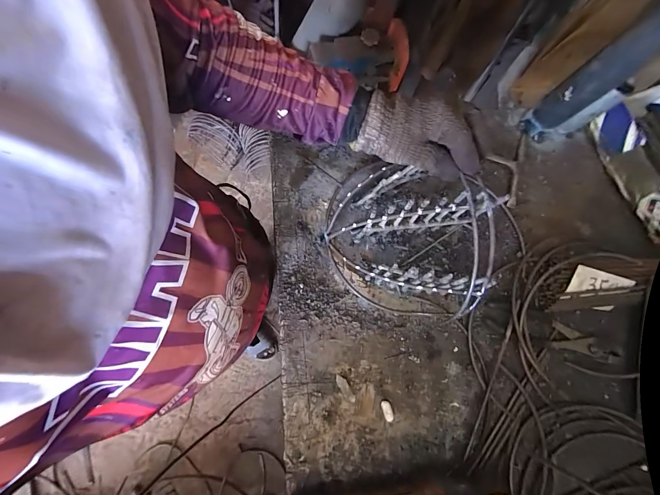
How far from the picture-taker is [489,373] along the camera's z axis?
0.415 meters

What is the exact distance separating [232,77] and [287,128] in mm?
80

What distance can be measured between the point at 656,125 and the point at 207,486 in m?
1.562

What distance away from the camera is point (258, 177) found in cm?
137.3

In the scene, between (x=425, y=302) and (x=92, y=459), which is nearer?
(x=425, y=302)

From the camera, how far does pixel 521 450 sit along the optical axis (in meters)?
0.395

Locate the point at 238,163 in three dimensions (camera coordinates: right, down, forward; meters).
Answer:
(-0.413, -0.383, 1.357)

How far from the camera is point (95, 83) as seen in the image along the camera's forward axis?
0.463ft

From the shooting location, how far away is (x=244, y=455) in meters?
1.152

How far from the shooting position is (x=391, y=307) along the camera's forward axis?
42.2 cm

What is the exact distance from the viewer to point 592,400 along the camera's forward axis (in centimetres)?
41.2

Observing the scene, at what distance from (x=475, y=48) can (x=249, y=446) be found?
1559 millimetres

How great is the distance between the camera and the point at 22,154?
0.125 m

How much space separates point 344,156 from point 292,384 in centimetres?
33.0

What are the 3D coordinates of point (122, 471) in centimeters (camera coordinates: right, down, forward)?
(-75.8, 81.5, 109.1)

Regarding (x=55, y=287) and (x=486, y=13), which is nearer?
(x=55, y=287)

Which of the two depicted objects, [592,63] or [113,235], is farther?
[592,63]

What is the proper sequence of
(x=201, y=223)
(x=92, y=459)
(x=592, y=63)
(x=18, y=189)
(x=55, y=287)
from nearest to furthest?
(x=18, y=189), (x=55, y=287), (x=201, y=223), (x=592, y=63), (x=92, y=459)

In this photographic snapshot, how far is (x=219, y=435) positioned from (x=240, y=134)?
1205 mm

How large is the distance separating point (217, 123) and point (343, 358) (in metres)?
1.224

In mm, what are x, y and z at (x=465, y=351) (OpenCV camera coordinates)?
(189, 145, 418)

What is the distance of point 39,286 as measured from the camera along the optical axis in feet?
0.495

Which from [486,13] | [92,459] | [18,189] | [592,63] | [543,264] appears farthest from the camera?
[92,459]
